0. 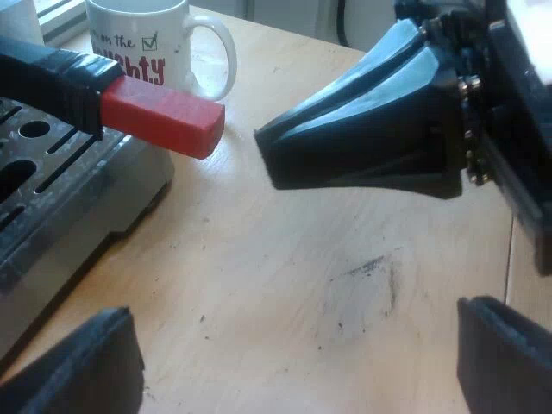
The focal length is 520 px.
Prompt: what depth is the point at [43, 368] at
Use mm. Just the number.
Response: 89

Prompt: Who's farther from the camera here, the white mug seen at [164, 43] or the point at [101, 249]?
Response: white mug seen at [164, 43]

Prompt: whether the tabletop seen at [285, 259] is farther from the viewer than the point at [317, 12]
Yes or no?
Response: no

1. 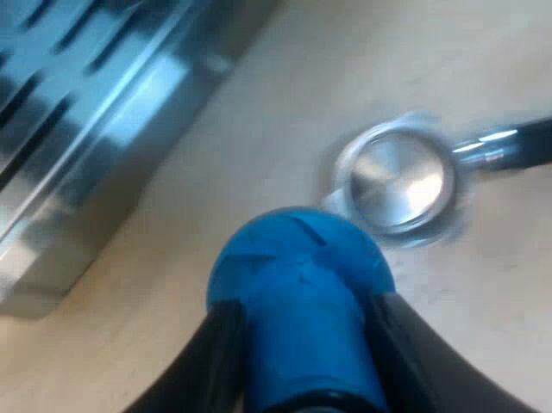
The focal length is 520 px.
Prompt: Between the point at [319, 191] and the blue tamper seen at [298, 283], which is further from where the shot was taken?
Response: point at [319, 191]

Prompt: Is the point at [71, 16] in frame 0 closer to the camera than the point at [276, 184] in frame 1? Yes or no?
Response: no

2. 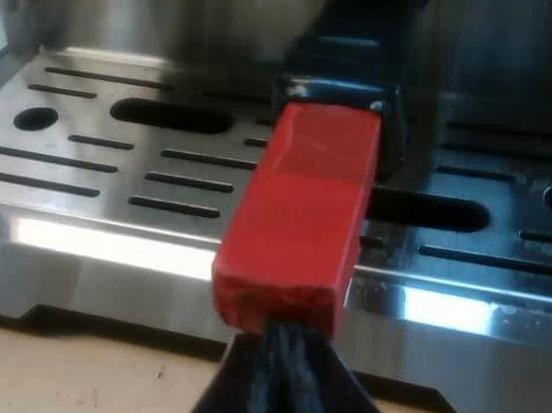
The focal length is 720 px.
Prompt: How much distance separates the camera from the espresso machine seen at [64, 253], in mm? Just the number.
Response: 264

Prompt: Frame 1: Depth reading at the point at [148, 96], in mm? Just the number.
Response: 211

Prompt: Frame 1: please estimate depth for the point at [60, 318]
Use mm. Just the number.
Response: 253

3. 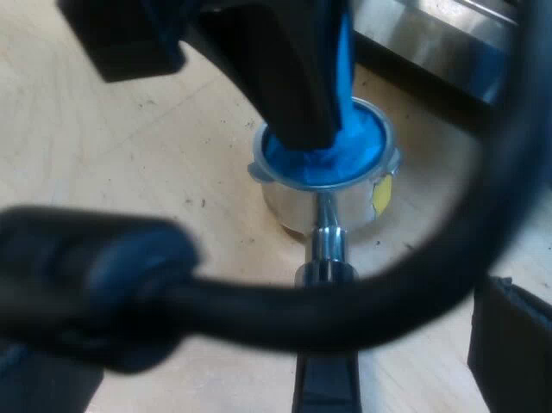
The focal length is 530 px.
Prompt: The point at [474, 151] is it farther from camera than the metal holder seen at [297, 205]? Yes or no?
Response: yes

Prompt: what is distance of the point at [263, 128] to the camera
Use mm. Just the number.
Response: 212

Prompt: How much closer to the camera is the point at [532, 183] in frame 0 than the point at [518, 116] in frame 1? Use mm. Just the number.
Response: 117

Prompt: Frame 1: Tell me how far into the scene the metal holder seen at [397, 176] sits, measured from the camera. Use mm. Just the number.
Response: 265

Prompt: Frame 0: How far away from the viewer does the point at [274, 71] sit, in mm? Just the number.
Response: 537

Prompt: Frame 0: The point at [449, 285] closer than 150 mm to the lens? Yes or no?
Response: no

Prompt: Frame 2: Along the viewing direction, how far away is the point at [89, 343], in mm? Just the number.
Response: 302

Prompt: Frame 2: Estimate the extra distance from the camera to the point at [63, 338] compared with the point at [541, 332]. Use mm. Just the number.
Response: 75

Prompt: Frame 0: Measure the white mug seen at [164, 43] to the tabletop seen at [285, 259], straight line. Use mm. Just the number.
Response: 199

